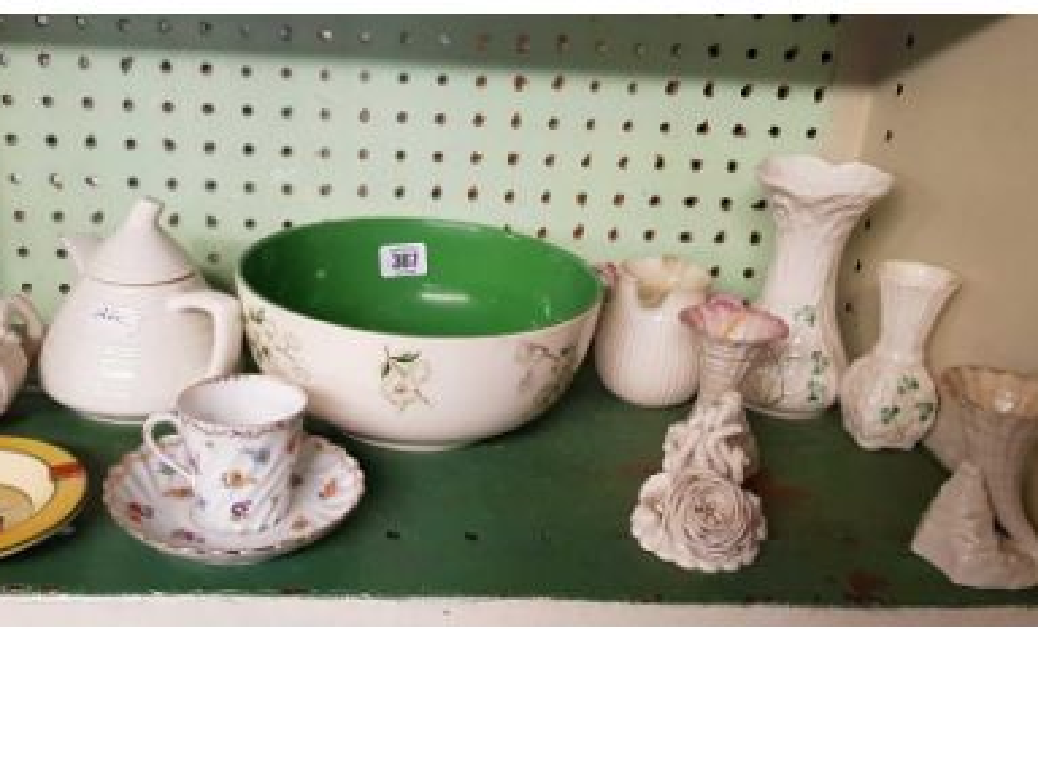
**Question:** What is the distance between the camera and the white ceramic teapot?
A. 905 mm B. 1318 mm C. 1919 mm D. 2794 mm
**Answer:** A

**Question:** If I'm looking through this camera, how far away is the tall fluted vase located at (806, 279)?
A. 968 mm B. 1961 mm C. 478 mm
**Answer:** A

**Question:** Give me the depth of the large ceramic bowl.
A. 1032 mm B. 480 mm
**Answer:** A

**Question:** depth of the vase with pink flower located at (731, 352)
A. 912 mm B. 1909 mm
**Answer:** A

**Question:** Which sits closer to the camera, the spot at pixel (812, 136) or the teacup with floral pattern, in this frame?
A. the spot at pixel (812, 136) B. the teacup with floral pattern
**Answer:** B

